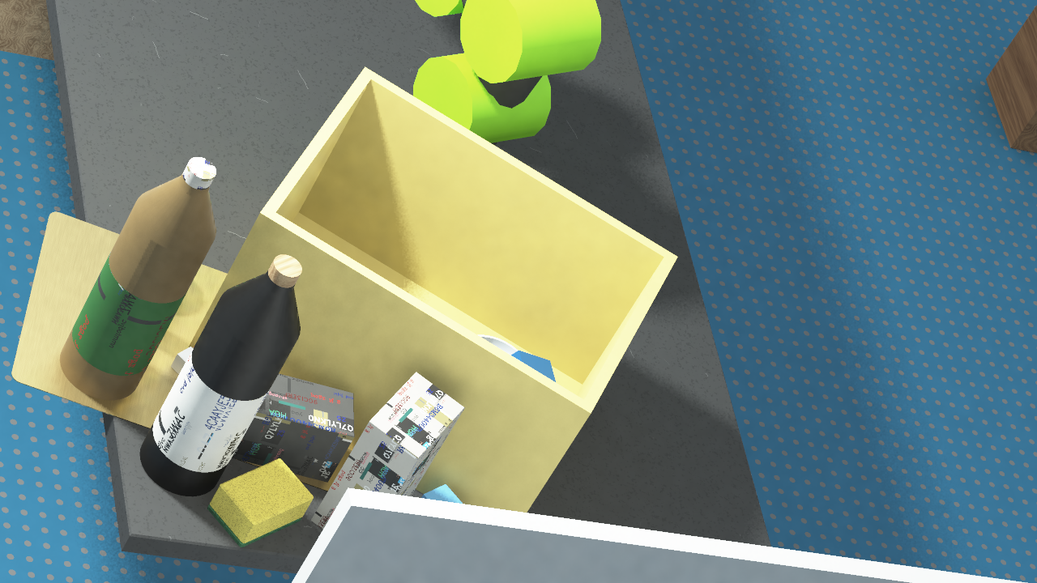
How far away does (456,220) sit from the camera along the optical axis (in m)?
4.297

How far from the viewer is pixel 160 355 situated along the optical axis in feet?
13.539

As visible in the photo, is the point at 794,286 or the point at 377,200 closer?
the point at 377,200

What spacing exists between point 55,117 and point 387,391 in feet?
5.777

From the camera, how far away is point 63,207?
5.597 metres

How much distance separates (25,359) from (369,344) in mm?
358

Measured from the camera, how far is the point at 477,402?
405.2 cm

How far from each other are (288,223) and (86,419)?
1.386m

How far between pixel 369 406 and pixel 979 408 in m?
2.231

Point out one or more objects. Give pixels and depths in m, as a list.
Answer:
- box (300,428): 4.039 m

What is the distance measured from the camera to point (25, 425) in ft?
17.311

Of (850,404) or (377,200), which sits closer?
(377,200)

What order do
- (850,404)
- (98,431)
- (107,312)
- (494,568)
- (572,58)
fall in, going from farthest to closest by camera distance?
(850,404), (98,431), (572,58), (107,312), (494,568)

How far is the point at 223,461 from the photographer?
398.1cm

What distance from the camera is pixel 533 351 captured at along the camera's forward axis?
14.318 ft

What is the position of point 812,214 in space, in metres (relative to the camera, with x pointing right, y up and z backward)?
(0.478, 0.126, -6.312)

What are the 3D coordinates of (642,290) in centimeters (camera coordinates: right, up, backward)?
(13.6, 0.1, -426.4)

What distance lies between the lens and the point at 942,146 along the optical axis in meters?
6.586
